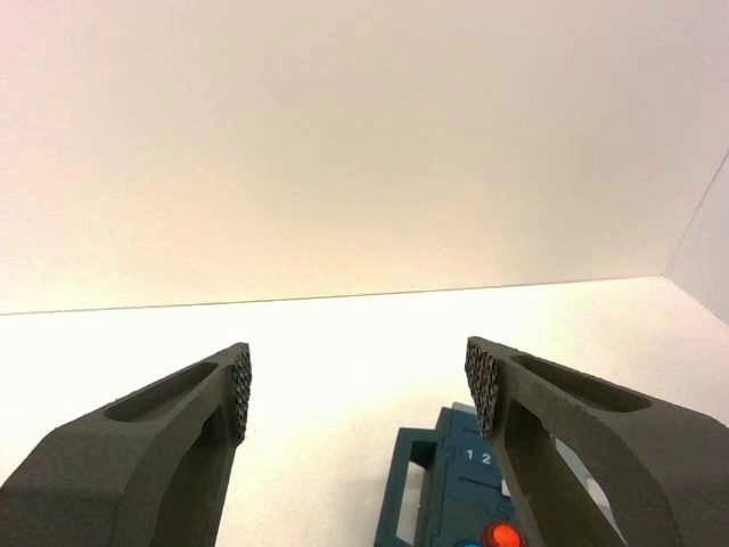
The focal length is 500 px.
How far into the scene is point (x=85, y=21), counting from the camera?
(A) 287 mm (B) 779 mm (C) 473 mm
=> (C)
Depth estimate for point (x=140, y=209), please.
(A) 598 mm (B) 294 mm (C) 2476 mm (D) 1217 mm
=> (A)
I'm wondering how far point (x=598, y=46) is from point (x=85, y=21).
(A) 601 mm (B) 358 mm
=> (A)
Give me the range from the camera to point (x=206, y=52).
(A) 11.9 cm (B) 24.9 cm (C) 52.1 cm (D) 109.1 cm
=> (C)
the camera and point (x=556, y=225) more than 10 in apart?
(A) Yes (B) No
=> (A)
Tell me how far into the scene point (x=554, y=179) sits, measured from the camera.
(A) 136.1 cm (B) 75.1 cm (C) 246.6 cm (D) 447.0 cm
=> (B)
